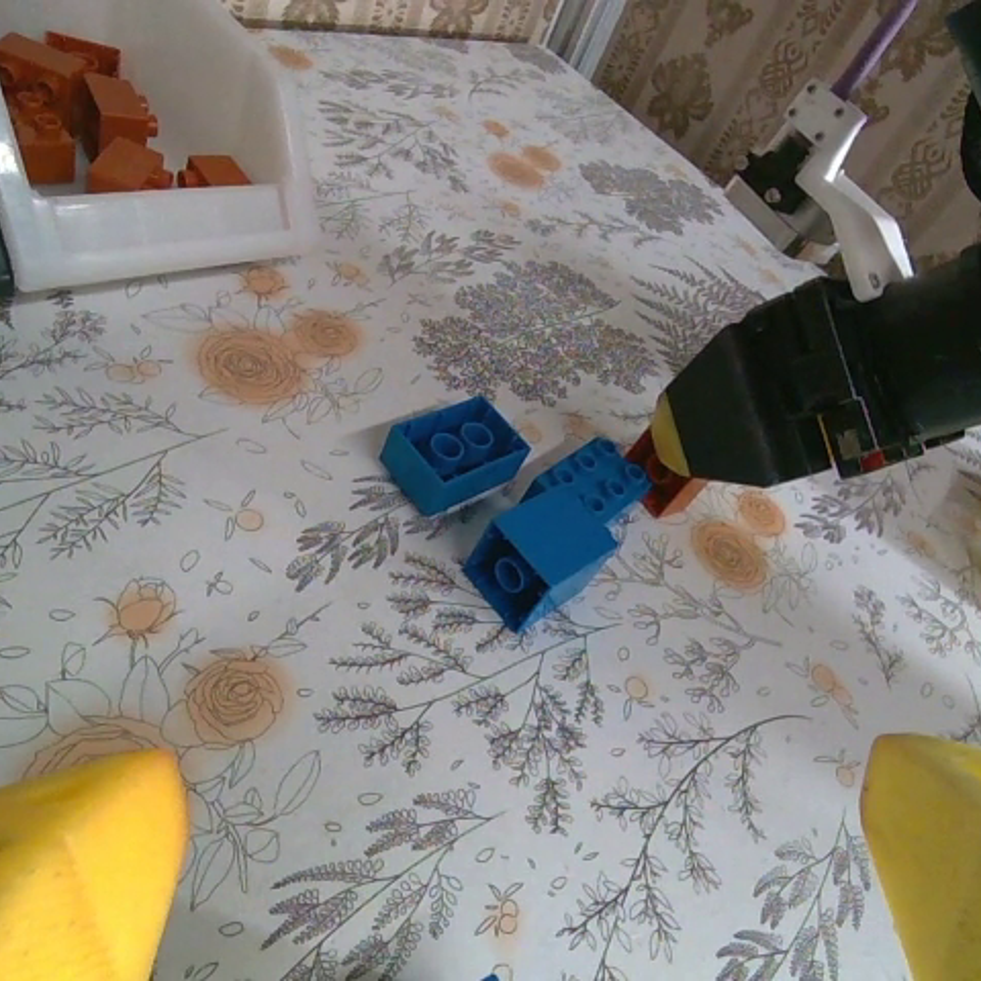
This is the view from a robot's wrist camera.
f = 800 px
(1) Trimming one side off the image so that the white bin located at x=221, y=101 is cut out, which side goes, the left or right?
Solution: left
(2) Ranked by vertical place in the image, with rank 1 nearest the top edge, which of the orange-brown brick located at x=125, y=164 or the small blue plastic brick located at x=452, y=454 has the lower-numbered rank?
Solution: the orange-brown brick
(3) If air were blown at the white bin located at x=221, y=101 from the outside inward toward the photo's middle, which way would the white bin located at x=221, y=101 be pushed, right or left?
Solution: right
(4) If the wrist camera were aimed at the orange-brown brick located at x=125, y=164, which way should it pan to aim at the small blue plastic brick located at x=452, y=454, right or left?
Solution: right
(5) Put a dot at the midpoint of the orange-brown brick located at x=125, y=164 and the small blue plastic brick located at x=452, y=454: is the orange-brown brick located at x=125, y=164 to the dot's left or right?
Solution: left
